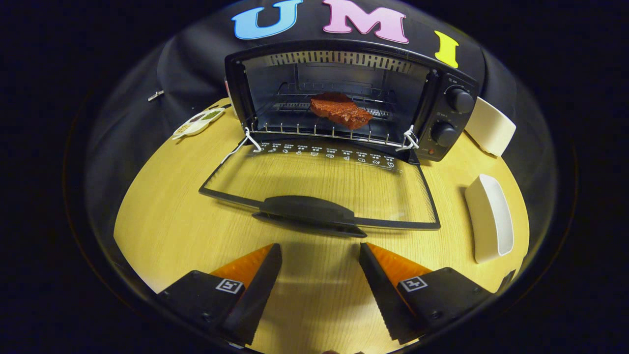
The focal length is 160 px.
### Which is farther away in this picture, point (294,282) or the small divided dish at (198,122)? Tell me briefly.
The small divided dish at (198,122) is further.

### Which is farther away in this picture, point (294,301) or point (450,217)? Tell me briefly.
Point (450,217) is further.

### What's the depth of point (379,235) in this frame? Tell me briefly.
Close to 0.157 m.

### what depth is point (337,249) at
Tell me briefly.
Close to 0.148 m.

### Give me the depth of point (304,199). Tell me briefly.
Maybe 0.148 m.

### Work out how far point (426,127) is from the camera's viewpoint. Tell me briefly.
Maybe 0.166 m.

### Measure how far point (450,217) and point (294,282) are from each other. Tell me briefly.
0.218 m

